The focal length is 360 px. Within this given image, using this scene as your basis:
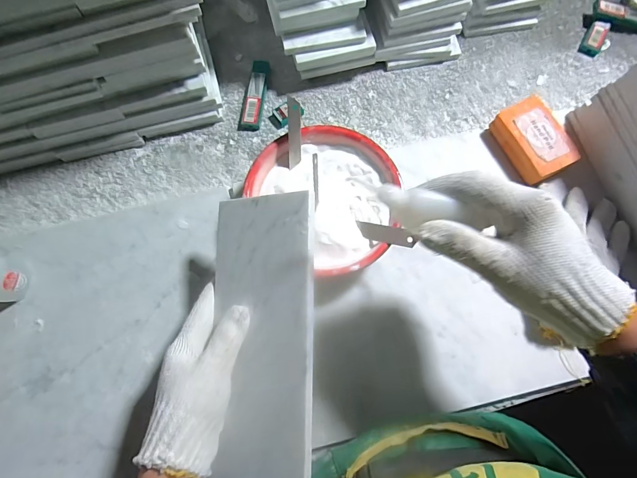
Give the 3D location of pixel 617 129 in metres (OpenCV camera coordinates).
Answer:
(0.332, -0.122, 0.402)

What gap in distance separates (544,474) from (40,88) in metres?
0.54

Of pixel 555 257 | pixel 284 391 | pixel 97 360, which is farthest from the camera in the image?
pixel 97 360

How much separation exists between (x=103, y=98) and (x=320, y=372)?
0.38m

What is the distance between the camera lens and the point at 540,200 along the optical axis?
224 mm

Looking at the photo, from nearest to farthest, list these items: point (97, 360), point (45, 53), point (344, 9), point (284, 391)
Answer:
point (284, 391) < point (45, 53) < point (97, 360) < point (344, 9)

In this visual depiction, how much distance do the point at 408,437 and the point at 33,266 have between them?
44.2 cm

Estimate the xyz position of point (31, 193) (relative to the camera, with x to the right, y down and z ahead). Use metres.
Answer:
(-0.357, -0.057, 0.450)

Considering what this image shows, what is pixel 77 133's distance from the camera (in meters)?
0.44

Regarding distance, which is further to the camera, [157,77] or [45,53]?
[157,77]

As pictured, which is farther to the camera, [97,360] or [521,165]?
[521,165]

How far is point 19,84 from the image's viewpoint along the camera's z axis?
0.36 meters

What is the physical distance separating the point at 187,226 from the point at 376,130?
0.875 feet

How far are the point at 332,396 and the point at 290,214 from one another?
198 mm

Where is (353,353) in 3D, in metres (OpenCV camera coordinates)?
(0.037, 0.123, 0.390)

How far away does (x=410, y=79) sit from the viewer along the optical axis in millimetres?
493

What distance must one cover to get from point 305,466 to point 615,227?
1.372ft

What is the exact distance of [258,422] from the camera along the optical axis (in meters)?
0.30

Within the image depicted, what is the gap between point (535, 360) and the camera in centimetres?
38.6

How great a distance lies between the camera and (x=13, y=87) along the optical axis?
1.187 feet

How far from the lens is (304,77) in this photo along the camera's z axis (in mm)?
485

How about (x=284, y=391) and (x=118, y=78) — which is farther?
(x=118, y=78)

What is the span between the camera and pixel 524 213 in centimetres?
22.6
